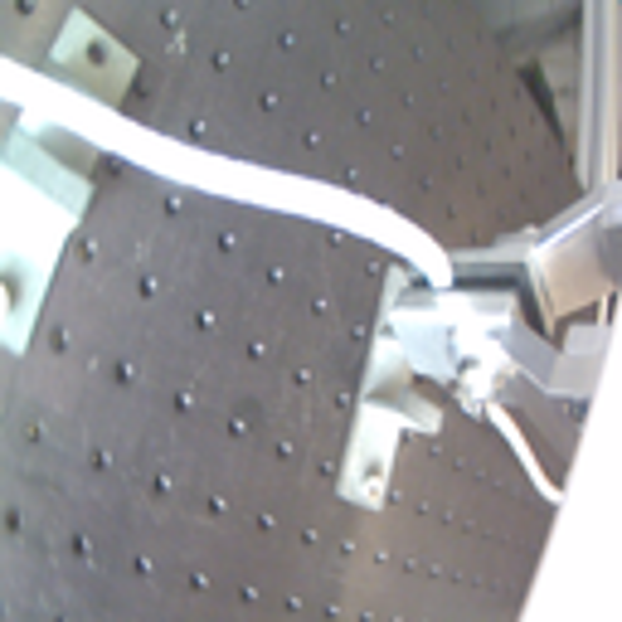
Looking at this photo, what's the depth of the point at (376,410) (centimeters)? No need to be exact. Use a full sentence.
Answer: In camera coordinates, the point at (376,410) has a depth of 25 cm.
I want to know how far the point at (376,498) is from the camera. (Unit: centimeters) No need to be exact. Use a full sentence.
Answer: The image puts the point at (376,498) at a depth of 25 cm.
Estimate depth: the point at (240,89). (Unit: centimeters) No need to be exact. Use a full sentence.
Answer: From where the picture was taken, the point at (240,89) is about 21 cm away.
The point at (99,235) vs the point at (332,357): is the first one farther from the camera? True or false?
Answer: False
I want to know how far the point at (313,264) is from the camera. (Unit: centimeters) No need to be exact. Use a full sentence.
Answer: The image puts the point at (313,264) at a depth of 23 cm.
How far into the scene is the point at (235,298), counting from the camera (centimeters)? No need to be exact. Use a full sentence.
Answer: In camera coordinates, the point at (235,298) has a depth of 21 cm.
